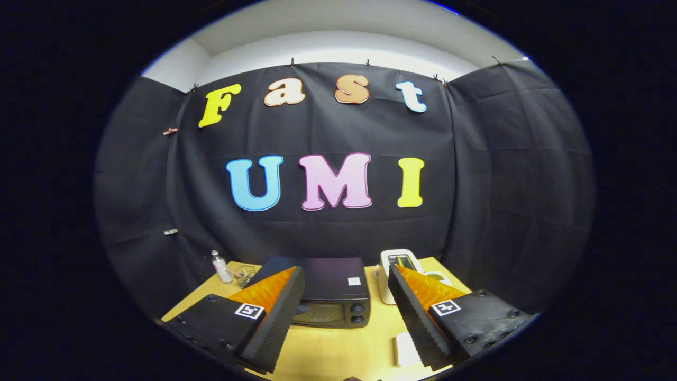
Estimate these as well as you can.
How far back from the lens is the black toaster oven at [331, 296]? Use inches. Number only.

13.2

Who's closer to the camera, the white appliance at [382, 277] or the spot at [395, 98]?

white appliance at [382, 277]

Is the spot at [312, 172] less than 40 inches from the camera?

Yes.

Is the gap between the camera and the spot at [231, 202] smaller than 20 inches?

No.

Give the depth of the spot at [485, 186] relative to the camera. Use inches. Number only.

32.4

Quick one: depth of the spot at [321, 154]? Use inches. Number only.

33.2

